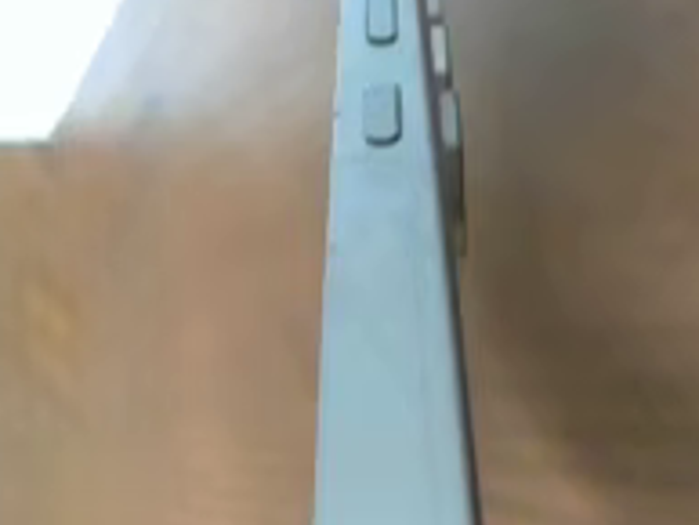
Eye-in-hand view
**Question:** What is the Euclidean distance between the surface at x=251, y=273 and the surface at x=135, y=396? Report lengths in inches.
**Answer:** 9.0 inches.

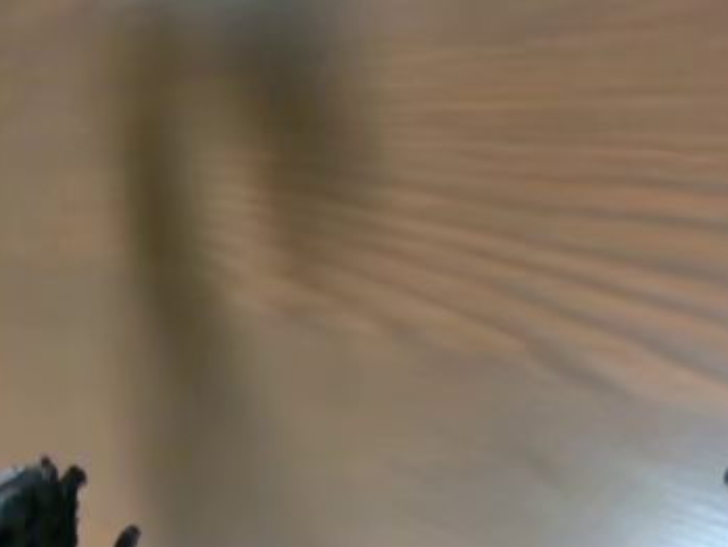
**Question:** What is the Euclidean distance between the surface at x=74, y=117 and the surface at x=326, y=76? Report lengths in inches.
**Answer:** 13.8 inches.

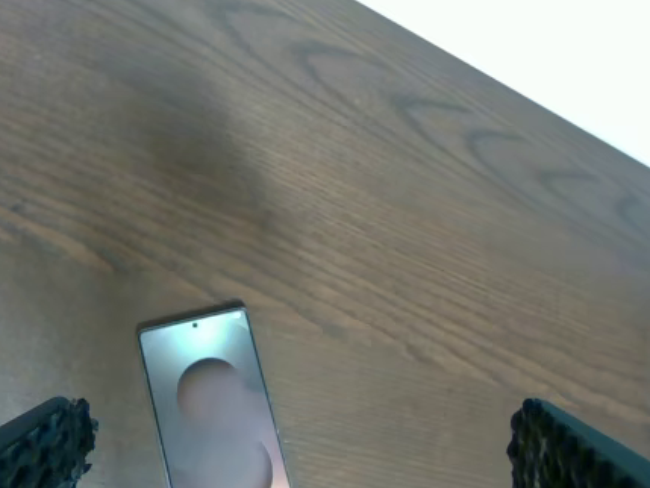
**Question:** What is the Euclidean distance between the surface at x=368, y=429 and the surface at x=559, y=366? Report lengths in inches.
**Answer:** 9.1 inches.

